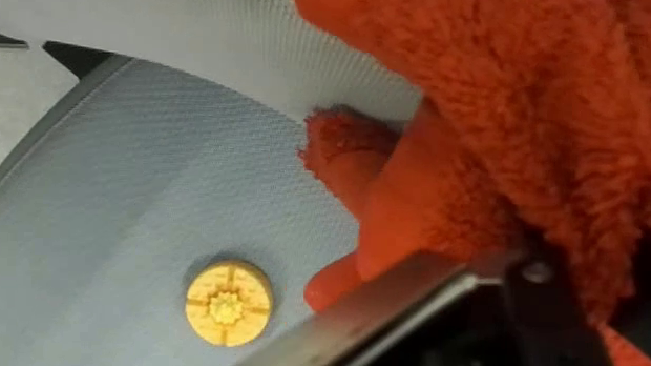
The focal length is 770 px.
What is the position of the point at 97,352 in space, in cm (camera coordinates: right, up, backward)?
(-19.8, -14.9, -72.0)

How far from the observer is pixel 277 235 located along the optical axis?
668mm

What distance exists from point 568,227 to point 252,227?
538 millimetres

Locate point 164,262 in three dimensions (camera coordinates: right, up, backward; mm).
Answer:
(-135, -67, -687)

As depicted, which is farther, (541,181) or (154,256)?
(154,256)

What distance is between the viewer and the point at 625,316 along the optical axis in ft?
0.473

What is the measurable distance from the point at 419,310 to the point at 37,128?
0.635 metres

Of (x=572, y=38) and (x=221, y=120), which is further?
(x=221, y=120)

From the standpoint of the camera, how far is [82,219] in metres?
0.691

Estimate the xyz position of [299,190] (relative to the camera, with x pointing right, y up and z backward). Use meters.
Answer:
(-0.021, -0.006, -0.662)

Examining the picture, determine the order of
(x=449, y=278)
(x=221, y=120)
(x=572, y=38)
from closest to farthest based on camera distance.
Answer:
1. (x=449, y=278)
2. (x=572, y=38)
3. (x=221, y=120)

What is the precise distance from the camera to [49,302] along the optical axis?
716 millimetres

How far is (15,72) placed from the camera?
3.631ft

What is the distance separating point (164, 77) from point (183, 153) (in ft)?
0.211

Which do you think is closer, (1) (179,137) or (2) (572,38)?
(2) (572,38)

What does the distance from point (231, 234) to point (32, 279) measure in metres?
0.181

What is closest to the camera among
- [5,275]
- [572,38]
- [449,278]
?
[449,278]

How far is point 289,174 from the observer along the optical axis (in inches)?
26.06

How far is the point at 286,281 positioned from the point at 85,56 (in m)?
0.511

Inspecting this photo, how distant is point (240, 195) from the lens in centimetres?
66.8

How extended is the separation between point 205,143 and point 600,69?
546mm

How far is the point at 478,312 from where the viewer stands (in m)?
0.121

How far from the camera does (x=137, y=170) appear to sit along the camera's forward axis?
674 millimetres
